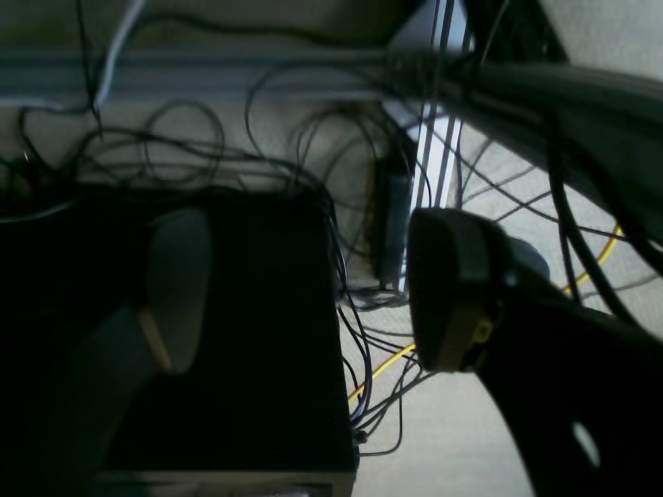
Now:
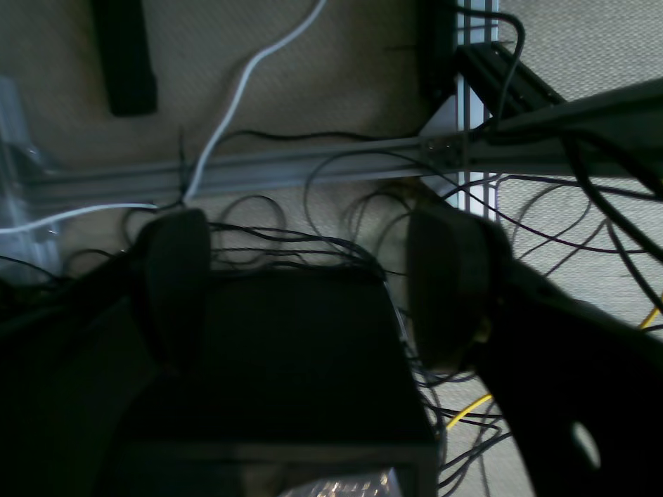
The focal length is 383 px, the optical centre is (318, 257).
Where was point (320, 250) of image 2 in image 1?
[263, 172]
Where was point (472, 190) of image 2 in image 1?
[436, 125]
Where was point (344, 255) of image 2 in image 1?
[290, 180]
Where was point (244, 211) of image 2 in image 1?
[174, 121]
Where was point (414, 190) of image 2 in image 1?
[372, 111]
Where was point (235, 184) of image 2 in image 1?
[159, 88]
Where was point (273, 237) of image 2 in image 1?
[209, 154]
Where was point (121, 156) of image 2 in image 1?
[3, 33]
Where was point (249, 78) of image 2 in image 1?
out of view
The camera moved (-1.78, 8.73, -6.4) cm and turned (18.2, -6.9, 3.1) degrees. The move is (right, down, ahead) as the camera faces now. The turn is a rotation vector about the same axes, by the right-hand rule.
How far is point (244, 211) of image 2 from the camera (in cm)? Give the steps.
Match in image 1: (174, 121)
Lens distortion: small
Corrected for the turn = (174, 121) rotated by (-18.2, 6.9, -3.1) degrees = (228, 256)
Disparity in y = 256 - 211 = 45 px
Pixels from centre = 256 - 257 = -1 px
Depth = (focal length * move down - pixels from centre * move ahead) / disparity = (383 * 8.73 - (-1) * (-6.4)) / 45 = (3343.59 - 6.4) / 45 = 3337.19 / 45 = 74.2 cm
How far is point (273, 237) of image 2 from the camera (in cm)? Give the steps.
Match in image 1: (209, 154)
Lens distortion: small
Corrected for the turn = (209, 154) rotated by (-18.2, 6.9, -3.1) degrees = (258, 284)
Disparity in y = 284 - 237 = 47 px
Pixels from centre = 284 - 257 = 27 px
Depth = (focal length * move down - pixels from centre * move ahead) / disparity = (383 * 8.73 - 27 * (-6.4)) / 47 = (3343.59 - (-172.8)) / 47 = 3516.39 / 47 = 74.8 cm
